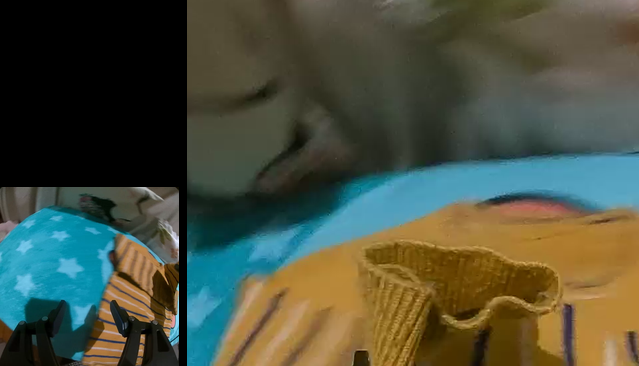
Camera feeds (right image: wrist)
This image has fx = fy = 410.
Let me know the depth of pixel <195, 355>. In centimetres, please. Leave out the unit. 29.7
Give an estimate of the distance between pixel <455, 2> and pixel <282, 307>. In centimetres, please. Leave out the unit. 23.9
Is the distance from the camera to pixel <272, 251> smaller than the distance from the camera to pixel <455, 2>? No.
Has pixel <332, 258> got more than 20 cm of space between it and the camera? Yes.
